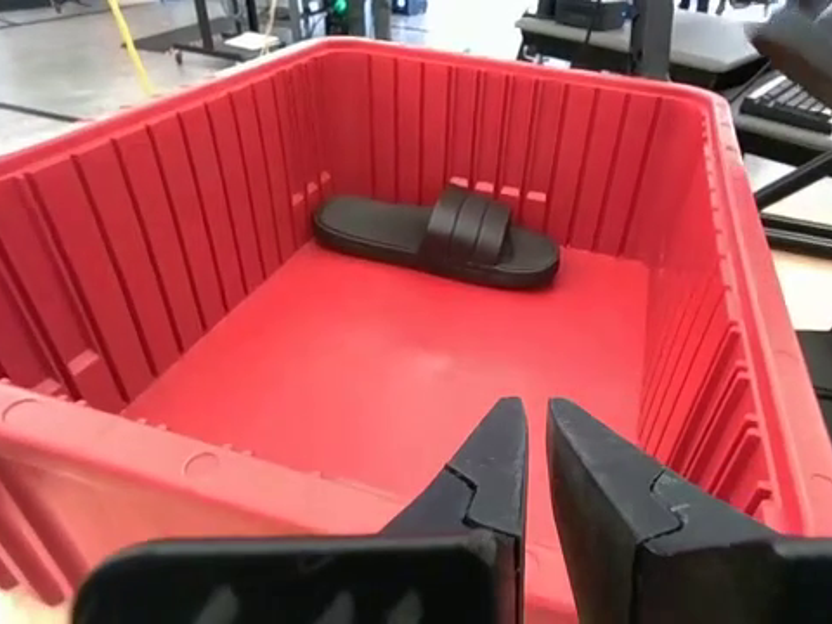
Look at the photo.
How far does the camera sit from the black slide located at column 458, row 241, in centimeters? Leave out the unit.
59.4
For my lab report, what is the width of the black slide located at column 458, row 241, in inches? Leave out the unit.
4.0
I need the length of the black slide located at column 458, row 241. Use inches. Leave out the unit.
10.8
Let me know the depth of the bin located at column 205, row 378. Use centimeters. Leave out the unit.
45.9
